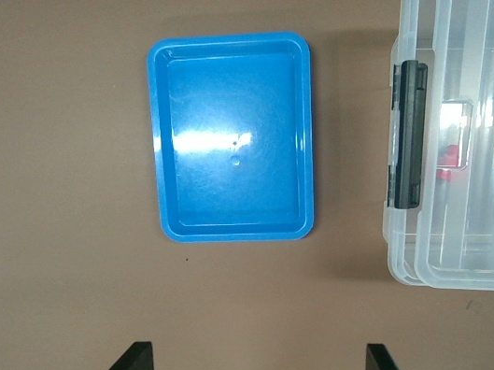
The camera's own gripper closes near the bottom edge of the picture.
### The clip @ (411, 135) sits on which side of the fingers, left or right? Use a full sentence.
To center on the clip @ (411, 135), the arm must translate right.

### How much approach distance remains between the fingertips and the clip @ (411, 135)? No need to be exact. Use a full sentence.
For the fingertips to be even with the clip @ (411, 135), the arm must advance 29 centimetres.

